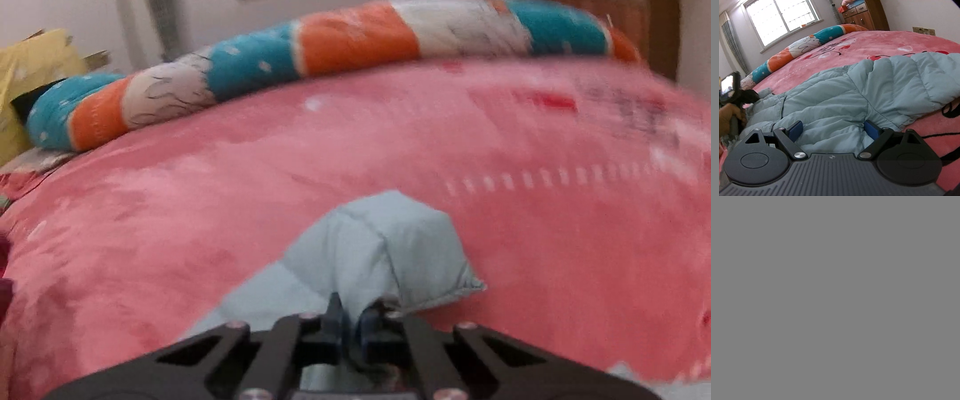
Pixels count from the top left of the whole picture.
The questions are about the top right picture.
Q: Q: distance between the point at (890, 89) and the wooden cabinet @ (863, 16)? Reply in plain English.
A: Best guess: 68.1 in.
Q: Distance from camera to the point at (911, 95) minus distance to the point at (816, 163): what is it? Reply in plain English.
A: Just about 2.4 in.
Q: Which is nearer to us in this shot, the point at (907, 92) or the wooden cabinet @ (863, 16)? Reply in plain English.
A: The point at (907, 92) sits closer.
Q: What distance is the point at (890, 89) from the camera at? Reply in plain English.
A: 5.3 in from the camera.
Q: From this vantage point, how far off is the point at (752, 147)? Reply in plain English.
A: Roughly 2.1 in.
